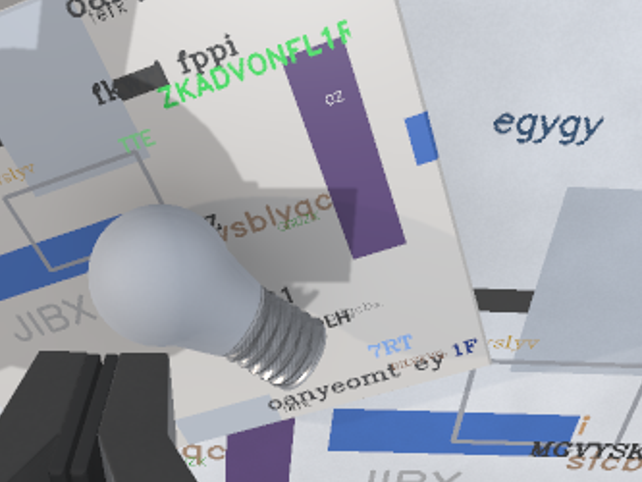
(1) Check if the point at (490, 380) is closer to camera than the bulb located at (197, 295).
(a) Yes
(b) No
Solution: b
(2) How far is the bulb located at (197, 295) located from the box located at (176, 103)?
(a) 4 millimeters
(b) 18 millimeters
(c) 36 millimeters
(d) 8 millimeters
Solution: c
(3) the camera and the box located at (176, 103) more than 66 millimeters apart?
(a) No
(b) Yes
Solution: b
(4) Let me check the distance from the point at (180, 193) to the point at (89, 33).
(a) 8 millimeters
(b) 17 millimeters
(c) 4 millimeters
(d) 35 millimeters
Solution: d
